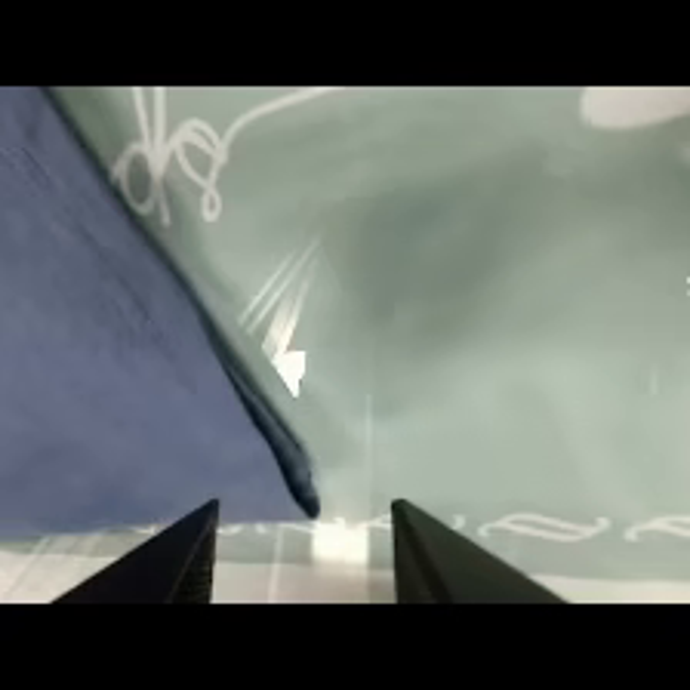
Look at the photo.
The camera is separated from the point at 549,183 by 13.8cm.
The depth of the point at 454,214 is 14.9cm.
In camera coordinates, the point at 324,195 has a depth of 15.7cm.
